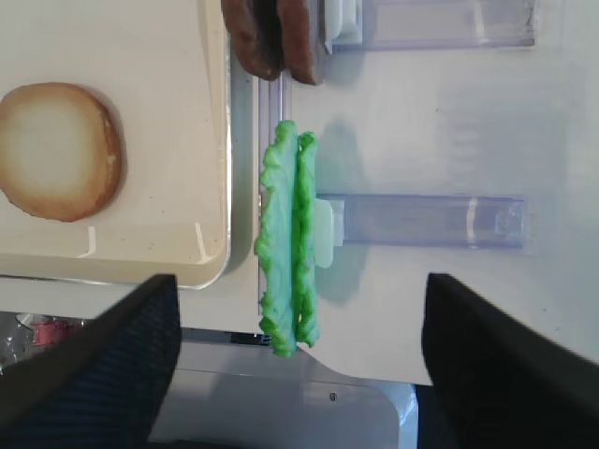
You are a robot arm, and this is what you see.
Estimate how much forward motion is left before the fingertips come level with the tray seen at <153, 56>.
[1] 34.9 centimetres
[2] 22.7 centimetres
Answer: [2]
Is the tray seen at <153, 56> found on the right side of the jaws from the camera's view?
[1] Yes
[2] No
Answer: [2]
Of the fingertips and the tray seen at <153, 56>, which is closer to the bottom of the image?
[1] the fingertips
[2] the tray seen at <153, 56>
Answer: [1]
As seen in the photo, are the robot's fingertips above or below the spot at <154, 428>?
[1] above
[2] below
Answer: [1]
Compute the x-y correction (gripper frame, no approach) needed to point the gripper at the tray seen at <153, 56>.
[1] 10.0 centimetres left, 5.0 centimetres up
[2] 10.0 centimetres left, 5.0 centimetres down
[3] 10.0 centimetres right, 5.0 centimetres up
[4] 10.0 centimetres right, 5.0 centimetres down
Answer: [1]
